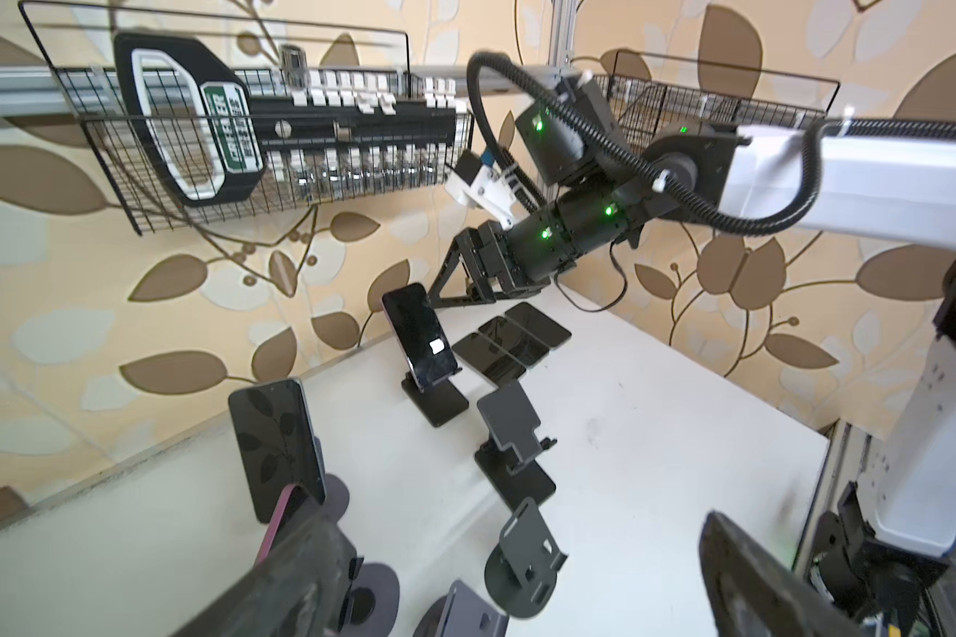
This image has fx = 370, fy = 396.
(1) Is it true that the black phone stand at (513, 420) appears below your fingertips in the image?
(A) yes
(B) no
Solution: (B)
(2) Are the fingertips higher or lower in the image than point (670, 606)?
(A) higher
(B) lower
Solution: (A)
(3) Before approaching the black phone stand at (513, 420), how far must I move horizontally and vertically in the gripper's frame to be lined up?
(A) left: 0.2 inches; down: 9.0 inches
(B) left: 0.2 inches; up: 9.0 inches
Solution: (A)
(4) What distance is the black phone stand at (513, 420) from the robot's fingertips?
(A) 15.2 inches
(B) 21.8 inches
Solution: (A)
